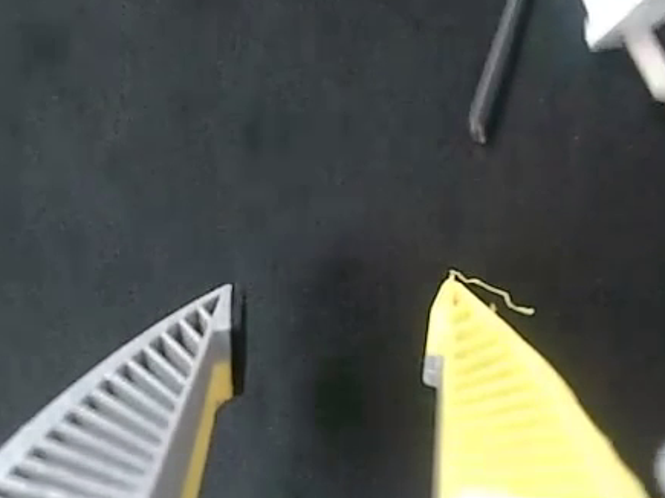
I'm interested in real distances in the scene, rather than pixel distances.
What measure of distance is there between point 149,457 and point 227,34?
0.095 meters

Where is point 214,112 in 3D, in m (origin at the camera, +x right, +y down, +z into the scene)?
(-0.025, -0.030, 0.148)

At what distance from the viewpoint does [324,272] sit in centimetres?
14.3

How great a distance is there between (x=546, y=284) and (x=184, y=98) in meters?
0.084

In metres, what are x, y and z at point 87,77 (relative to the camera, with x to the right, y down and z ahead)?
(-0.055, -0.039, 0.152)

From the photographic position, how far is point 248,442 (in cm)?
14.2

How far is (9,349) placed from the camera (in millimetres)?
149

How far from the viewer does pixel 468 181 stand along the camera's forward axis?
0.141 m

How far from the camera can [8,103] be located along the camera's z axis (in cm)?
15.4

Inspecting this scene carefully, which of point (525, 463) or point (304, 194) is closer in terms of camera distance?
point (525, 463)

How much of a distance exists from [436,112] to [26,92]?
92mm

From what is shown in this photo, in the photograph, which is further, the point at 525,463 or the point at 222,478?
the point at 222,478

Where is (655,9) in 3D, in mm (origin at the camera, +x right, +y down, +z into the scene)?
(57, -42, 126)

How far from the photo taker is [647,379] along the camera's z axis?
5.31 inches

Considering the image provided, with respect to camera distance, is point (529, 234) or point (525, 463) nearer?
point (525, 463)

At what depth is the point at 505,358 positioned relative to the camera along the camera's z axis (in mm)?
111

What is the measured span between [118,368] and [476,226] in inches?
2.92

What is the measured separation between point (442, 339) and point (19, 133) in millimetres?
104

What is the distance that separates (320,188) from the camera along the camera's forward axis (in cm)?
14.4

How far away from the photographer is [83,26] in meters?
0.153

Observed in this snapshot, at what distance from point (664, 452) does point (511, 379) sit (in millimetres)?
46
